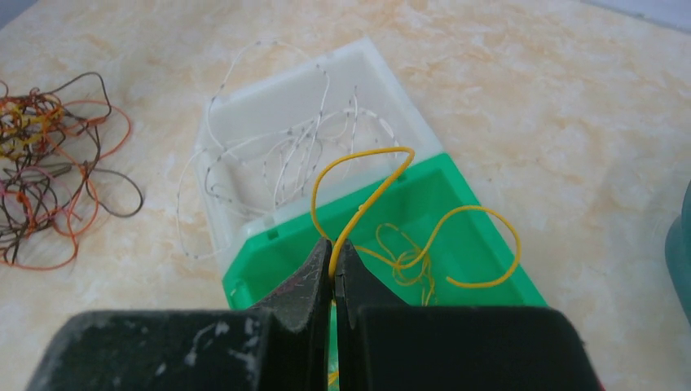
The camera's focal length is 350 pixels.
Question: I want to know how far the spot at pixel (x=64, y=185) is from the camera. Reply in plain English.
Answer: Close to 13.9 inches.

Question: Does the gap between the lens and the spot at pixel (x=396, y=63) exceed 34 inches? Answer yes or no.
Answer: no

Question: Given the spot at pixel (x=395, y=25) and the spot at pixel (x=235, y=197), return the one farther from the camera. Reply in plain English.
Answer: My answer is the spot at pixel (x=395, y=25).

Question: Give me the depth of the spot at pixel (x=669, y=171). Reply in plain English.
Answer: Approximately 11.4 inches.

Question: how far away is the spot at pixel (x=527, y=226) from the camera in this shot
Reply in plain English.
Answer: Around 11.2 inches.

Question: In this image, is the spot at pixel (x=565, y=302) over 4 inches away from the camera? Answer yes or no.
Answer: yes

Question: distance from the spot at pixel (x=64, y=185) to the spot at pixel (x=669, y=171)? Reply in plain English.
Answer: Straight line: 21.9 inches.

